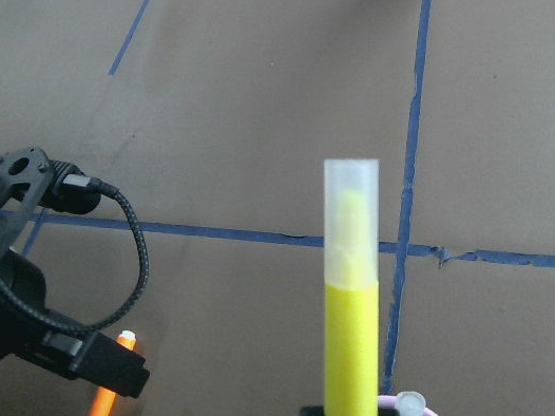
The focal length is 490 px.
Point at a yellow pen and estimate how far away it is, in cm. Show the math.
Location: (351, 181)
Endpoints: (325, 294), (378, 294)
Size in the image = 378 - 325 = 53 px
Physical size: about 1.5 cm
Distance from the camera = focal length * physical size / size in the image = 490 * 1.5 / 53 = 13.9 cm
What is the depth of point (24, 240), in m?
0.537
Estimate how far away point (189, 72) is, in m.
0.603
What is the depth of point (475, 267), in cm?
39.3
